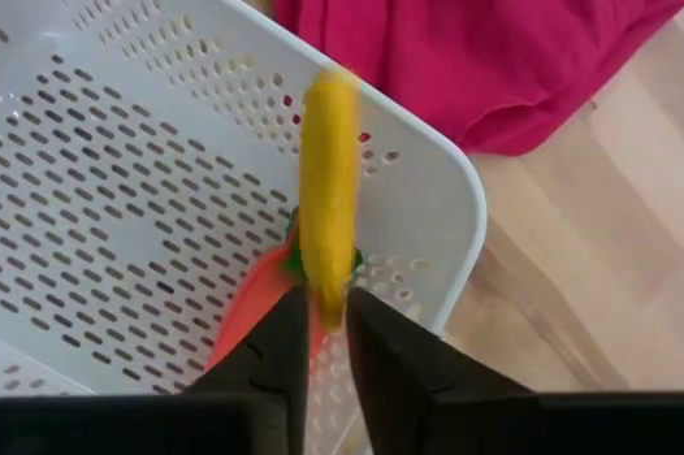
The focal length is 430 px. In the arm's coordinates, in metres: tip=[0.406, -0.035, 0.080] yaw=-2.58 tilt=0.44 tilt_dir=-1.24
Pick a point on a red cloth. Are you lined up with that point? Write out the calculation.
Red cloth: at (494, 65)
Where the gripper would land: (337, 304)
Error right in the picture ≈ 0.092 m
Error up in the picture ≈ 0.104 m
Picture right, in the arm's axes = (cos(yaw), sin(yaw)) = (cos(-2.58), sin(-2.58)) = (-0.846, -0.533)
Picture up, in the arm's axes = (-sin(yaw), cos(yaw)) = (0.533, -0.846)
Move = error right × picture right + error up × picture up = 0.092 × (-0.846, -0.533) + 0.104 × (0.533, -0.846) = (-0.022, -0.137) m
Goal = tip + move = (0.406, -0.035) + (-0.022, -0.137) = (0.384, -0.172) m
Length of the move = √((-0.022)² + (-0.137)²) = 0.139 m
Lined up (within 0.02 m)? 0.139 ≥ 0.02, so no
